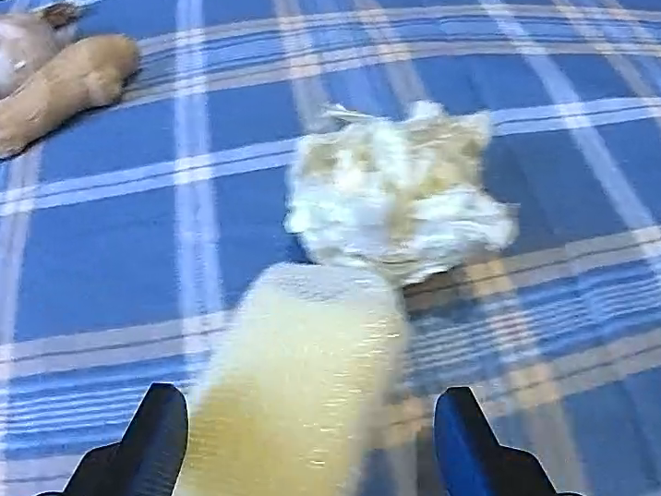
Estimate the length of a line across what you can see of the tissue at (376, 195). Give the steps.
Real span ≈ 4.9 cm
Edge pixels: (289, 201), (483, 189)
Span in pixels = √((483 − 289)² + (201 − 189)²) = 194 px
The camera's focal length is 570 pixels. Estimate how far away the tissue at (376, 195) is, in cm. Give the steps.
Depth = focal length × real span / span in pixels = 570 × 4.9 / 194 = 14.4 cm
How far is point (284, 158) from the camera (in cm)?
20.1
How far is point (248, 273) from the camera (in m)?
0.17
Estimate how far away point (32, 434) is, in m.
0.14
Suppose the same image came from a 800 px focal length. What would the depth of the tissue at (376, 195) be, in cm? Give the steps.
Depth = focal length × real span / span in pixels = 800 × 4.9 / 194 = 20.2 cm
